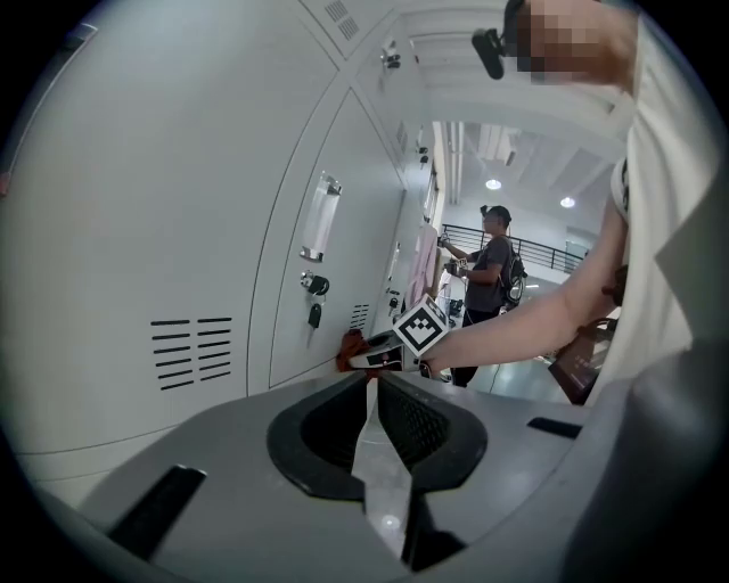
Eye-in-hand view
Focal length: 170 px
[request] which is nearer, the spot at x=351, y=133 or the spot at x=478, y=145
[reply] Going with the spot at x=351, y=133.
[request] 5 in — is the spot at x=417, y=435 closer than that to the camera?
[reply] yep
[request] Where along the depth axis is the spot at x=422, y=401, counting from the camera? Round it.
[reply] It's about 3 in away.
[request] Report the depth value at the spot at x=268, y=342. Round it.
[reply] 6 in from the camera.
[request] Estimate depth: the spot at x=322, y=153. Round it.
[reply] It's about 6 in away.
[request] What's the camera's distance to the spot at x=456, y=140? Round it.
[reply] About 107 in from the camera.
[request] From the spot at x=478, y=145, how far is the spot at x=456, y=140? Round it.
[reply] About 20 in, straight-line.
